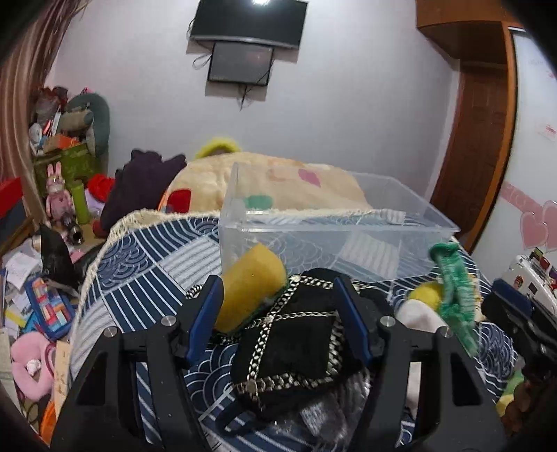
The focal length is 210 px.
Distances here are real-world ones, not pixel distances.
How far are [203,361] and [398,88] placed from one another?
207.2cm

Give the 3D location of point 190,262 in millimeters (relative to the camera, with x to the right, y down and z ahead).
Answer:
(-97, 41, 217)

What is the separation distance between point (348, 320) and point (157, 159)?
85.1 cm

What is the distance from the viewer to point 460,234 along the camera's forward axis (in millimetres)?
1516

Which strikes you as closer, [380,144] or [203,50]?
[203,50]

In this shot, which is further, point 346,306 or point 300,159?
point 300,159

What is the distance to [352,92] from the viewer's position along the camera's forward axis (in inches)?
52.76

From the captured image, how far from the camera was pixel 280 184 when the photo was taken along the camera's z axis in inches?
11.98

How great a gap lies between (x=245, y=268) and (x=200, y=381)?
0.094 m

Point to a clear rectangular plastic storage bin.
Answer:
[331, 223]

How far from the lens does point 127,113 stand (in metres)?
1.089

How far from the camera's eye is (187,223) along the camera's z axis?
27.7 centimetres

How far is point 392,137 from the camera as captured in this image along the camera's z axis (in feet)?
5.209

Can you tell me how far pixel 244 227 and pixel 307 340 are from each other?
8.7 centimetres

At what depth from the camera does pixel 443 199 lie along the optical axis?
174.8 cm

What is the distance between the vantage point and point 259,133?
1.412 meters

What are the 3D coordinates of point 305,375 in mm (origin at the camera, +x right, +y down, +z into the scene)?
(14, 76, 88)

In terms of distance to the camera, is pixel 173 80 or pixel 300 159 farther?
pixel 300 159
